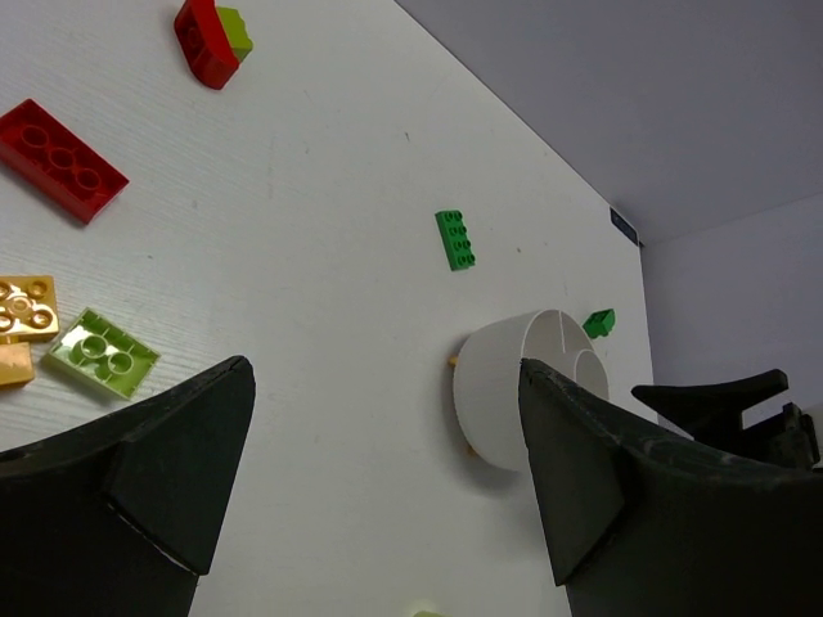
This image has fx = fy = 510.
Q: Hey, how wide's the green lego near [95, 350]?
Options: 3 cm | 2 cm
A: 3 cm
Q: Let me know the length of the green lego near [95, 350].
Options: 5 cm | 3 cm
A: 5 cm
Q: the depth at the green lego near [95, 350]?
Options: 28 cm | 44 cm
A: 28 cm
